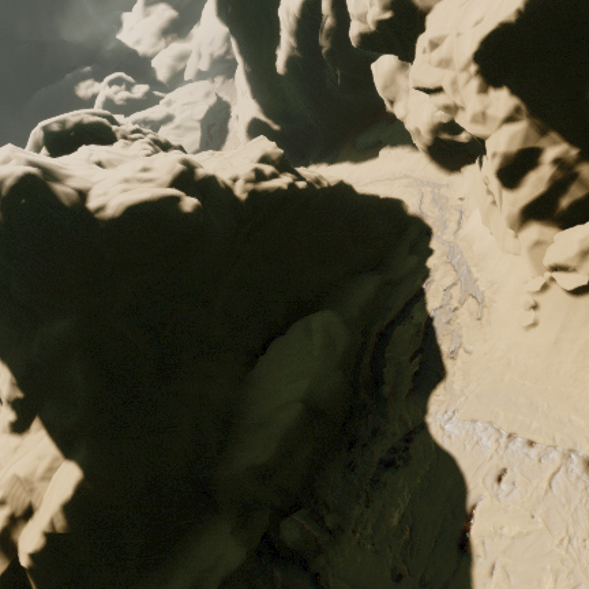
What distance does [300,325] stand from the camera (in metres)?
15.9

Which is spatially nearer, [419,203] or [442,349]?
[442,349]

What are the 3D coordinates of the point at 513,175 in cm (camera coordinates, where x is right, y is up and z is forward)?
(627, 334, 1316)

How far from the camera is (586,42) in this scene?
12516 mm

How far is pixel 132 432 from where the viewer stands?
11.5 metres

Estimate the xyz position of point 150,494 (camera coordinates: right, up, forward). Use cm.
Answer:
(-387, -540, 1112)

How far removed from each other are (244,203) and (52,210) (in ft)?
19.3

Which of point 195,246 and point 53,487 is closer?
point 53,487

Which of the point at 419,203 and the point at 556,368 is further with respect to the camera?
the point at 419,203

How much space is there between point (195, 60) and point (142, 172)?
74170 millimetres

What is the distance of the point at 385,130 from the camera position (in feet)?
106

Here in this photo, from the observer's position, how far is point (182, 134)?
5673 cm

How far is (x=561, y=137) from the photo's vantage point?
12.4 m

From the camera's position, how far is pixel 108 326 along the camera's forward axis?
11923 millimetres

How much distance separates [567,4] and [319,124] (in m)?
27.4

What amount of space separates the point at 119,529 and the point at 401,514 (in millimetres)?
7089

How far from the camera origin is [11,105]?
73382 millimetres

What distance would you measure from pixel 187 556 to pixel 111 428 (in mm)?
4254

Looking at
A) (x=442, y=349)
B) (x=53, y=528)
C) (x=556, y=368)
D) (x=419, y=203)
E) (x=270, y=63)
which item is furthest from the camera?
(x=270, y=63)

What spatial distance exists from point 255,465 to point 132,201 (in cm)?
784

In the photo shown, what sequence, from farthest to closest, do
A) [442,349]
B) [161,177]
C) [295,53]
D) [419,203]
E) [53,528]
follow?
[295,53], [419,203], [442,349], [161,177], [53,528]

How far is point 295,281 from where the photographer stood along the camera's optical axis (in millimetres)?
17734

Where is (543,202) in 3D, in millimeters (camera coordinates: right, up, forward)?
(6924, 2478, 12707)
